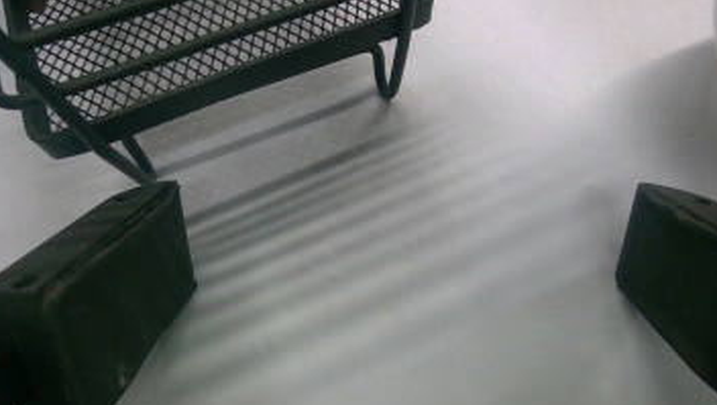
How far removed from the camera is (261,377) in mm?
91

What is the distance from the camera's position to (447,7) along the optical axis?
0.136 meters

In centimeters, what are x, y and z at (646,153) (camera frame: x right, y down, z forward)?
(7.5, -1.3, 11.2)

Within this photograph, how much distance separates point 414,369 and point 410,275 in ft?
0.065

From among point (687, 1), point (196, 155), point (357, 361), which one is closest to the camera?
point (357, 361)

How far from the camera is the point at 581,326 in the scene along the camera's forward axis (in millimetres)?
94

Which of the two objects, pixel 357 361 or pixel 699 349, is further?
pixel 357 361

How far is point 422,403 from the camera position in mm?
88

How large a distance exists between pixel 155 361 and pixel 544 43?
131 millimetres

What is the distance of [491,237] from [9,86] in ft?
0.442

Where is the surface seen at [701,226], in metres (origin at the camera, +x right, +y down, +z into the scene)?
(0.054, 0.004, 0.067)

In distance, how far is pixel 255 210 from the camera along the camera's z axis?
10.7 cm

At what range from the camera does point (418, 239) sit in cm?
10.3

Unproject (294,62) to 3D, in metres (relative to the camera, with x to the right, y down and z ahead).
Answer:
(-0.013, -0.028, 0.090)

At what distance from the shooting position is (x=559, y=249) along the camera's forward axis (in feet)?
0.332

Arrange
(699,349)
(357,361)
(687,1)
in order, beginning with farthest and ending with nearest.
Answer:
(687,1), (357,361), (699,349)

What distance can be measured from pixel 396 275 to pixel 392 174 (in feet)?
0.086

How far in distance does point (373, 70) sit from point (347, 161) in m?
0.029

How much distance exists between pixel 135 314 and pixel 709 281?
0.296ft

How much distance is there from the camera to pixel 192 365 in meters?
0.093

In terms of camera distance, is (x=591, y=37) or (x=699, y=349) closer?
(x=699, y=349)

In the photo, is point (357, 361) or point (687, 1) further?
point (687, 1)

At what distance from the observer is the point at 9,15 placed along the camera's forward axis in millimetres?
97
